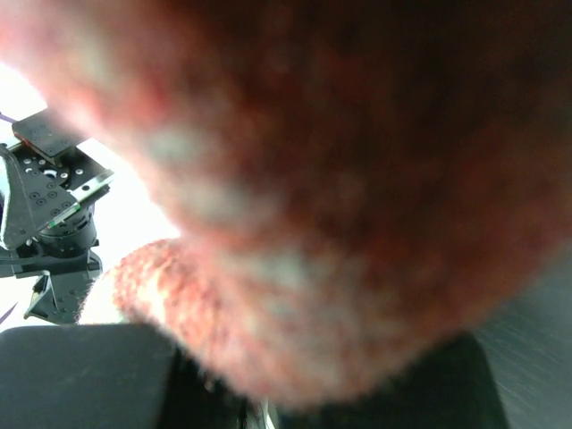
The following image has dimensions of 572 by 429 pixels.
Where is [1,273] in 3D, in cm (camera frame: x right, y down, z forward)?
(-27.9, 5.5, 34.0)

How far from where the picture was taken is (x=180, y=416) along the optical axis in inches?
1.38

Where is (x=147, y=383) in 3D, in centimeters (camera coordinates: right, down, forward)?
(-1.2, 1.5, 3.1)

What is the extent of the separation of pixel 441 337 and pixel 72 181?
34.4 cm

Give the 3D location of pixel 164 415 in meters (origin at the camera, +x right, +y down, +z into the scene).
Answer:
(-0.011, 0.017, 0.031)

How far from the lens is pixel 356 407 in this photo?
0.096 feet

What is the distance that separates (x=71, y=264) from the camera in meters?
0.383

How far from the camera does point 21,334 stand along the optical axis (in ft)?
0.113

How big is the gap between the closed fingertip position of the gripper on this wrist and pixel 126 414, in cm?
12.0

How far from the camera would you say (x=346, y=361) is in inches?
1.28

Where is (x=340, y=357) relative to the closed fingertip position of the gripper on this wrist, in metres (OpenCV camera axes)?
(0.010, -0.006, -0.116)

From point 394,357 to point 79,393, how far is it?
1.10 inches

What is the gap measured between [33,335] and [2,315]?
443 mm

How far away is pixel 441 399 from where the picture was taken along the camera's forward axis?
2.9 cm

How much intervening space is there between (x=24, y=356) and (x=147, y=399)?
1.3 centimetres

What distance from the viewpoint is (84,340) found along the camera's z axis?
34 millimetres

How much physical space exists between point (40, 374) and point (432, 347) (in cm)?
3.5

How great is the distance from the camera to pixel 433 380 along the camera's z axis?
30 mm

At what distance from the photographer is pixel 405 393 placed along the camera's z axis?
1.17 inches
